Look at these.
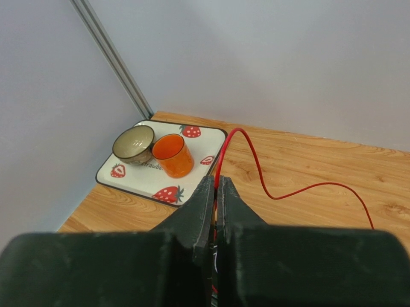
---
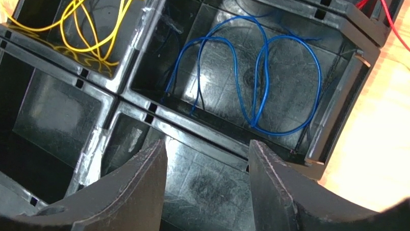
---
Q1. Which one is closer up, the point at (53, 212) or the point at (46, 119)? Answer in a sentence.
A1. The point at (53, 212) is nearer the lens.

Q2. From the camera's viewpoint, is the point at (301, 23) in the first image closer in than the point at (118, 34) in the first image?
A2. Yep

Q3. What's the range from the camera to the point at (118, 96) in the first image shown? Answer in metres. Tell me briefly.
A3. Depth: 0.899 m.

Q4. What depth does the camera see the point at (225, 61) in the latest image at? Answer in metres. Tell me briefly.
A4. Roughly 0.324 m from the viewpoint.

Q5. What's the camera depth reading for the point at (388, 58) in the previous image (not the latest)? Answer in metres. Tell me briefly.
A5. 0.458 m, roughly.

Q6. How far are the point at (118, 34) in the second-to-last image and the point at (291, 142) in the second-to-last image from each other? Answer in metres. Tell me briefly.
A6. Straight line: 0.555 m.

